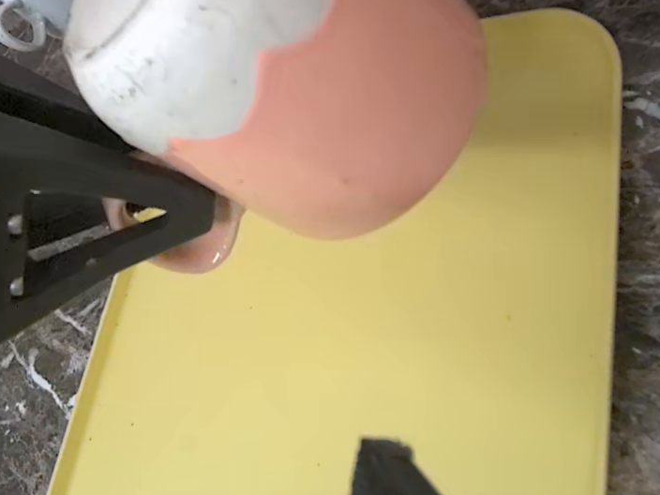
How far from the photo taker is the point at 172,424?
0.359 metres

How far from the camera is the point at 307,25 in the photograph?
13.7 cm

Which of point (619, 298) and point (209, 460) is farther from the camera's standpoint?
point (209, 460)

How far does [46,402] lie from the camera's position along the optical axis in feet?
1.358

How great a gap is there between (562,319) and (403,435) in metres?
0.079

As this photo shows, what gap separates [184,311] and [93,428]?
0.287 feet

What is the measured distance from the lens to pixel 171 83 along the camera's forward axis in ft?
0.444

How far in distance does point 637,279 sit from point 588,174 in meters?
0.042

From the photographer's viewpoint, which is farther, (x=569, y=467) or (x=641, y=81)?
(x=641, y=81)

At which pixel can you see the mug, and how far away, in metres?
[282, 49], 0.137 metres

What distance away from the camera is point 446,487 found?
289 mm

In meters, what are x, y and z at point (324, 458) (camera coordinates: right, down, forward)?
(-0.007, 0.086, 0.316)

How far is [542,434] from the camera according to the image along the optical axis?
0.279 metres

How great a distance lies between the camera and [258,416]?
337mm

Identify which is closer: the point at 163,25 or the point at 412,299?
the point at 163,25

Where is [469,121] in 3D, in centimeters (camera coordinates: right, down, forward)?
(3.4, -3.2, 17.6)

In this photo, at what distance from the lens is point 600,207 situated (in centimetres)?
29.1

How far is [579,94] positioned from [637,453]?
0.135m
